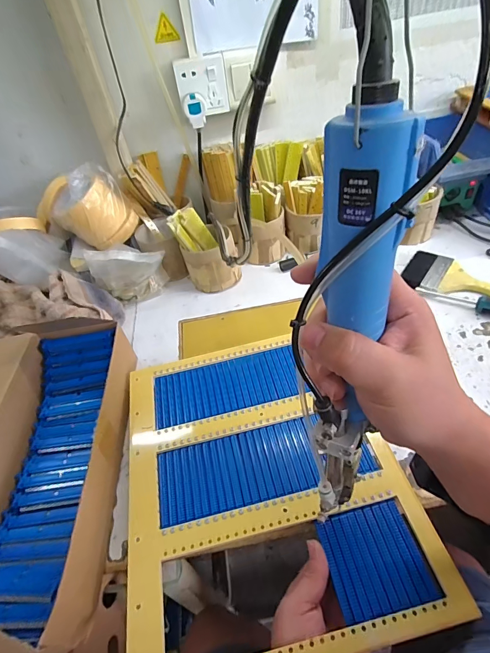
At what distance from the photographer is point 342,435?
25.6 cm

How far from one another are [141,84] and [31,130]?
24.2 centimetres

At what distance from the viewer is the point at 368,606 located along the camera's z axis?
32.6 centimetres

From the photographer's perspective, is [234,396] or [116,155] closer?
[234,396]

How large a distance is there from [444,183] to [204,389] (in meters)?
0.627

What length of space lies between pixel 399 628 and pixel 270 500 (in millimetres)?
148

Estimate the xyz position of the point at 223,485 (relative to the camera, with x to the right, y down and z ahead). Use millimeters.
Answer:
(-25, 181, 421)

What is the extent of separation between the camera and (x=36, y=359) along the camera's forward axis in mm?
554

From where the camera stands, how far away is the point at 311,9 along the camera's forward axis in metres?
0.633

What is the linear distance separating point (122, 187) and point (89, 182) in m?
0.068

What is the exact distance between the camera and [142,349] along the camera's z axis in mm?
632

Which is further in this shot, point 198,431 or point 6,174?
point 6,174

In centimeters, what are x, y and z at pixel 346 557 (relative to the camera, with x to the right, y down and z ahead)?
(9.7, 22.1, 35.4)

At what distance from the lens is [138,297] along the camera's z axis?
27.89 inches

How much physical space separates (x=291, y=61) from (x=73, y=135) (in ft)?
1.451

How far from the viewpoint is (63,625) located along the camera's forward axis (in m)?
0.320

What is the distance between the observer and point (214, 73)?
0.661 metres

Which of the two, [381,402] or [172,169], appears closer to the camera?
[381,402]

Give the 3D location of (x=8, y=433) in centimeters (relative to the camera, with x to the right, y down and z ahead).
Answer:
(-30.1, 13.7, 47.3)

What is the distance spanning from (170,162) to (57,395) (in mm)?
537

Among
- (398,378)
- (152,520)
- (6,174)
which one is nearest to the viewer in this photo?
(398,378)

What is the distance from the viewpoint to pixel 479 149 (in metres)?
0.721

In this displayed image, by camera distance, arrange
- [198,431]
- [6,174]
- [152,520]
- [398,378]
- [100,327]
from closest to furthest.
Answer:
[398,378], [152,520], [198,431], [100,327], [6,174]
